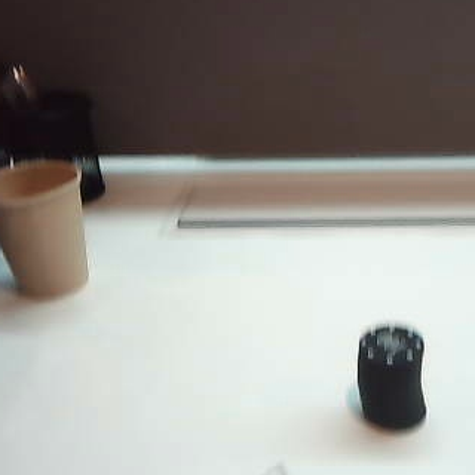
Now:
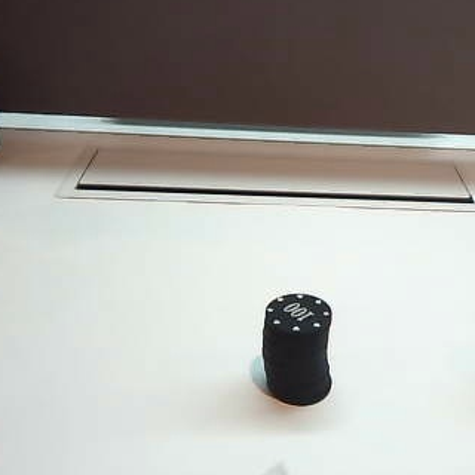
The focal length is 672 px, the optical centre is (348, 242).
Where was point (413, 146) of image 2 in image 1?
out of view
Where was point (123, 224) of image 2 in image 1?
[221, 259]
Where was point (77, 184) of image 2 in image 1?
[178, 222]
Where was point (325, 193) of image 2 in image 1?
[411, 219]
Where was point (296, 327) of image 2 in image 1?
[389, 361]
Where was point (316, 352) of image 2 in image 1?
[410, 384]
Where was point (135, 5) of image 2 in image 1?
[225, 50]
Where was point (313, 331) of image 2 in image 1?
[406, 365]
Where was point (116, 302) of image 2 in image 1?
[217, 334]
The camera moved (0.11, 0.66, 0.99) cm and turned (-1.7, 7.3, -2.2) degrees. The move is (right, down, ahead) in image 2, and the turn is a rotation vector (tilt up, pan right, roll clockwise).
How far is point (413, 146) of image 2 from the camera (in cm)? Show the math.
In image 1: out of view, so can't triangulate
Depth by eye ≈ 76.9 cm
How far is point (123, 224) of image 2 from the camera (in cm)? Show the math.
In image 1: (221, 259)
Lens distortion: small
Without the rotation = (221, 259) rotated by (1.7, -7.3, 2.2) degrees = (129, 233)
Shift in y = 233 - 224 = 9 px, too small to triangulate
Depth by eye ≈ 56.1 cm
